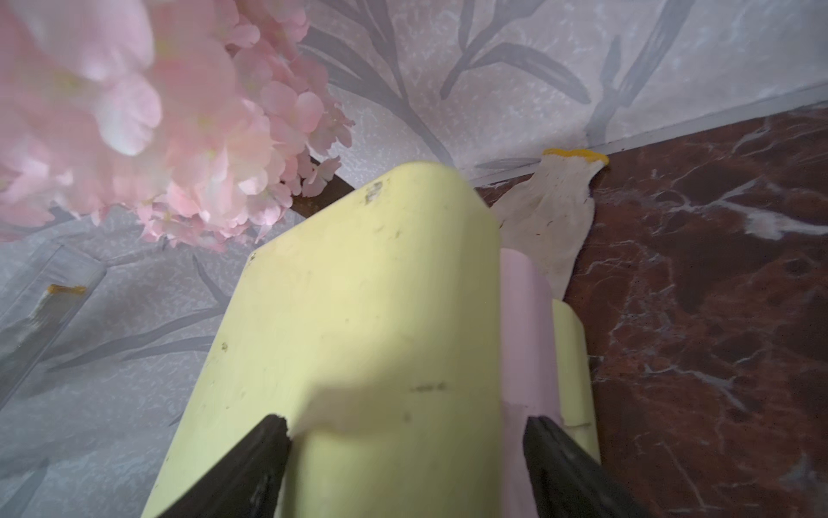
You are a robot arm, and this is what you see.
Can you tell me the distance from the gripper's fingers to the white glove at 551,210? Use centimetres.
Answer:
30.9
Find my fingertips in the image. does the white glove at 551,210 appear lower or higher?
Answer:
higher
